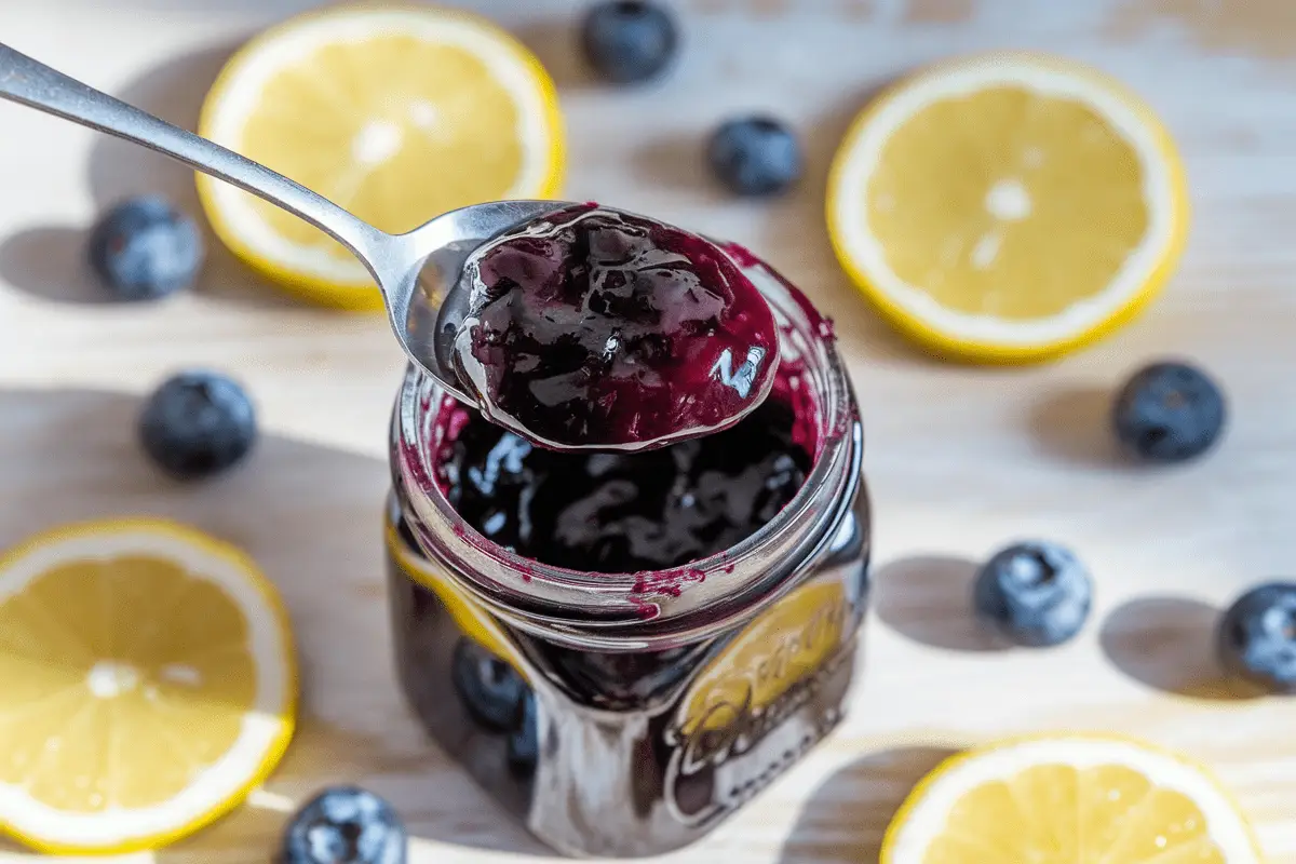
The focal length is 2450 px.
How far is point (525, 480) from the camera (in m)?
0.334
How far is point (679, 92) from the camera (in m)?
0.426
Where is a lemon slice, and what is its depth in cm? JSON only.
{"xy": [1009, 206], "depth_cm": 39.7}
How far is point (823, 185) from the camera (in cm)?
41.3
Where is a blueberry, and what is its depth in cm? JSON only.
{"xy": [1035, 593], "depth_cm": 35.9}
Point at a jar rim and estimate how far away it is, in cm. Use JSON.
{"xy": [648, 589], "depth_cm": 30.0}
